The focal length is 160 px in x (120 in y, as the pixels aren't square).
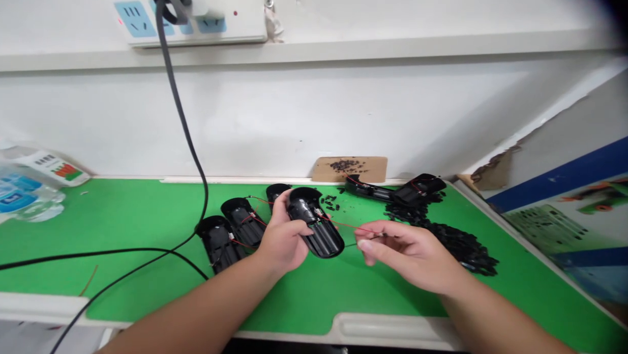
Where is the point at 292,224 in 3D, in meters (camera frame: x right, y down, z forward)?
(-0.027, 0.081, 0.204)

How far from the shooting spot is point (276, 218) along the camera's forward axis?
0.234 metres

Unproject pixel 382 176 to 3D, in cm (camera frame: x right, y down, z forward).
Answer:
(17.3, -0.1, 47.1)

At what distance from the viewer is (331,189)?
1.447ft

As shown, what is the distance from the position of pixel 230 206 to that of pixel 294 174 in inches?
8.29

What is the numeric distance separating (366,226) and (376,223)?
0.046ft

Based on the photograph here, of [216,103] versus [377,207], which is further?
[377,207]

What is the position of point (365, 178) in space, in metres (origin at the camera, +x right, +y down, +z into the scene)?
(0.130, 0.006, 0.466)

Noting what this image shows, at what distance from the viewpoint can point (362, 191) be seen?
0.443m

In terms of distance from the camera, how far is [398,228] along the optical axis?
8.35 inches

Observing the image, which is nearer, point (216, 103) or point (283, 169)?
point (216, 103)

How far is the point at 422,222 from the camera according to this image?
0.382m

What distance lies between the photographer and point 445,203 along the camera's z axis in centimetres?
45.4

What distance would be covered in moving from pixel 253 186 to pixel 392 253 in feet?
1.194

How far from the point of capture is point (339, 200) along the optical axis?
41.2 centimetres

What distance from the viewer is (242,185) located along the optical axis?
17.32 inches

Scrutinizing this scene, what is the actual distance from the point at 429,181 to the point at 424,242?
32.2 cm

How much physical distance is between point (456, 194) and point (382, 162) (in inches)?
8.47

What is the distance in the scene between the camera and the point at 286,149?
1.286 feet

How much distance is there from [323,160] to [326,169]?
1.27 inches
